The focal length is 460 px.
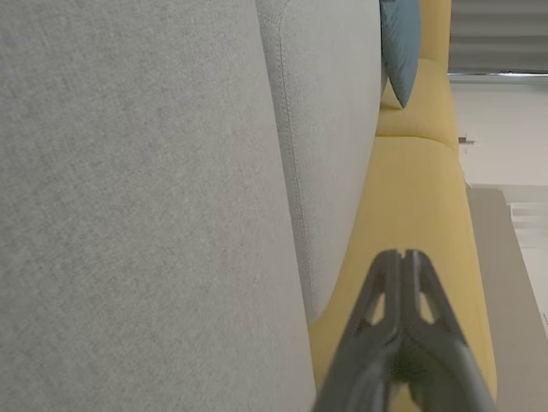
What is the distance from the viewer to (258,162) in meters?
0.377

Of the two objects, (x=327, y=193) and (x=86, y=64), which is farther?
(x=327, y=193)

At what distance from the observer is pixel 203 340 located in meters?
0.282

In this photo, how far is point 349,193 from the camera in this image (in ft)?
2.952

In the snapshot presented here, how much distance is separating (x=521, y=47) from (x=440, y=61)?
1.188m

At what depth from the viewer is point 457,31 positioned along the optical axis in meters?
3.422

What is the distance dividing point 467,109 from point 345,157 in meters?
2.331

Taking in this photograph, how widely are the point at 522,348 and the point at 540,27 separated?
3.069m

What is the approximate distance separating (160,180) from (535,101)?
3234mm

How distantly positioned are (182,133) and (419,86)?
2121 millimetres

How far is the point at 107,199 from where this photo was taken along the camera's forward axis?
21.0 cm

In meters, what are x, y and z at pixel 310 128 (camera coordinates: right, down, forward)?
(0.053, -0.109, 0.670)

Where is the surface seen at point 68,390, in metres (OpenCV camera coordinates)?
(-0.075, 0.069, 0.192)

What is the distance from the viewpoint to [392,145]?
161.2 centimetres

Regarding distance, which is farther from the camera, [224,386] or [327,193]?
[327,193]

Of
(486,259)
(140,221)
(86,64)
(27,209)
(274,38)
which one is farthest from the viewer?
(486,259)

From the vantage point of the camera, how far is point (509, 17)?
10.666ft

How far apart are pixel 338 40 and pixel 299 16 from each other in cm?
17.6

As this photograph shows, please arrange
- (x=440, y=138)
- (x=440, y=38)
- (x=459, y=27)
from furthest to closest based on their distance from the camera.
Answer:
(x=459, y=27) → (x=440, y=38) → (x=440, y=138)

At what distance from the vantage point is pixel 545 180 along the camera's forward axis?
1.900 metres

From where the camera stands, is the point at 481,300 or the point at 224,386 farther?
the point at 481,300

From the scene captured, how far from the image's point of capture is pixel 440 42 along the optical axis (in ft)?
8.783

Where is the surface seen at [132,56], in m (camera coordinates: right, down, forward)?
(-0.060, -0.066, 0.226)
